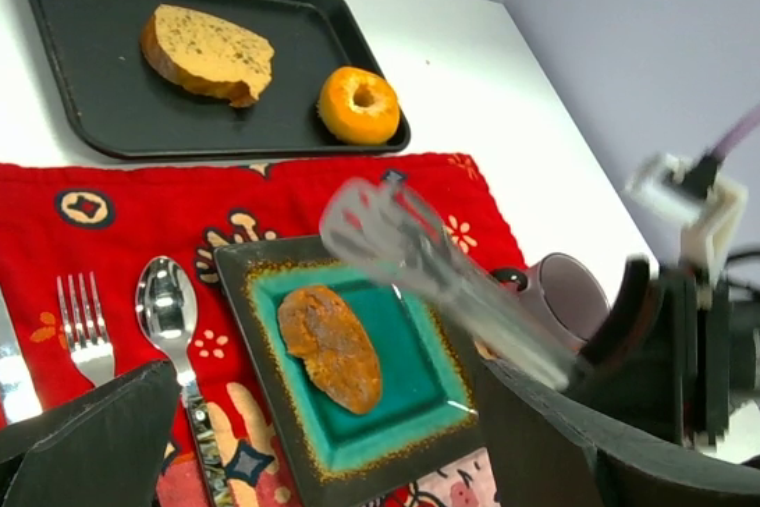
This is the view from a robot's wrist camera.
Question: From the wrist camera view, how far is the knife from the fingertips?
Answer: 24.9 centimetres

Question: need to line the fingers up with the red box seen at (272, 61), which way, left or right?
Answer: no red box visible

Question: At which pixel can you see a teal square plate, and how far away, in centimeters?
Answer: (418, 387), 44.9 centimetres

